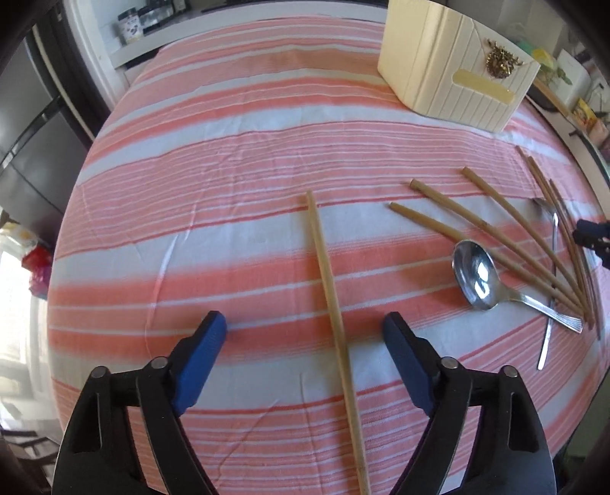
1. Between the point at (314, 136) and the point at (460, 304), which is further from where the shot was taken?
The point at (314, 136).
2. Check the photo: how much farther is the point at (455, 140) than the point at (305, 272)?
About 4.6 cm.
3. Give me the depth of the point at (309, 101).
About 18.4 cm.
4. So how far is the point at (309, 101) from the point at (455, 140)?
About 14.4 cm.
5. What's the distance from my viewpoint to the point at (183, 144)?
About 16.5 cm.
